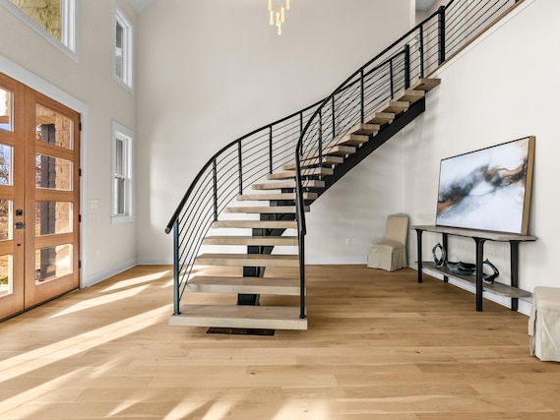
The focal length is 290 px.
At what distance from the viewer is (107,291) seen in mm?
3994

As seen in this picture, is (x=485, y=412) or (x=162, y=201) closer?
(x=485, y=412)

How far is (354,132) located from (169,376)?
4.08 metres

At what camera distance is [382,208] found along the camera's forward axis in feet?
19.5

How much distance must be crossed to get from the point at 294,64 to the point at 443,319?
517 centimetres

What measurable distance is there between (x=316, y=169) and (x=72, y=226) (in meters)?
3.57

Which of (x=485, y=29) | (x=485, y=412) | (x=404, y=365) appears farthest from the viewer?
(x=485, y=29)

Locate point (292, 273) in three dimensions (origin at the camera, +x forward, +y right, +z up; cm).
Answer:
(507, 22, -111)

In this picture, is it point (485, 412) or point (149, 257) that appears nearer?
point (485, 412)

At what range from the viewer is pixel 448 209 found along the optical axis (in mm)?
4270

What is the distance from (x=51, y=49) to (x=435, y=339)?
5.25 m

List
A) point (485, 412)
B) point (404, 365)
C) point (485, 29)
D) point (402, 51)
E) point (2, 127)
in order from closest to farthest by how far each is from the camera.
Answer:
1. point (485, 412)
2. point (404, 365)
3. point (2, 127)
4. point (485, 29)
5. point (402, 51)

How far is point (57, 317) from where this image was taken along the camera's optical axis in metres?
3.05

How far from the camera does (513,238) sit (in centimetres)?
292

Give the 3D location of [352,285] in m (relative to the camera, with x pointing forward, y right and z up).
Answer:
(4.32, 1.07, -1.12)

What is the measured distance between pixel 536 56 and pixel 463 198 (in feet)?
5.59

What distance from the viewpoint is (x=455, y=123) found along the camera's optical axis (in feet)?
14.4

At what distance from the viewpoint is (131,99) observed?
5.61m

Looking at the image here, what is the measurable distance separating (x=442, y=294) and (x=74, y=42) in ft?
19.7

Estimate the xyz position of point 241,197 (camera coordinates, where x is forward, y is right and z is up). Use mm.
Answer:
(4146, -549, 181)

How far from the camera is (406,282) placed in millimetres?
4495

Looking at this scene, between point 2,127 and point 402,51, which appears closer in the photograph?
point 2,127

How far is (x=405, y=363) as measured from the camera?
2.20 meters
